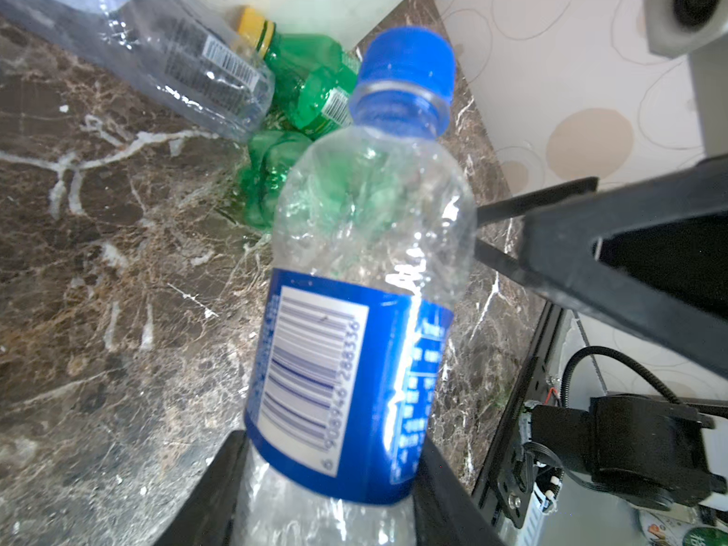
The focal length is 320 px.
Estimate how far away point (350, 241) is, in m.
0.07
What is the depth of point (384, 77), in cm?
8.6
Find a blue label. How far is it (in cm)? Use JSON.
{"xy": [350, 343], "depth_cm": 6.5}
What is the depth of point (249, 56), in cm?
18.3
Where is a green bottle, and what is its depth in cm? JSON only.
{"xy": [275, 147], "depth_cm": 18.4}
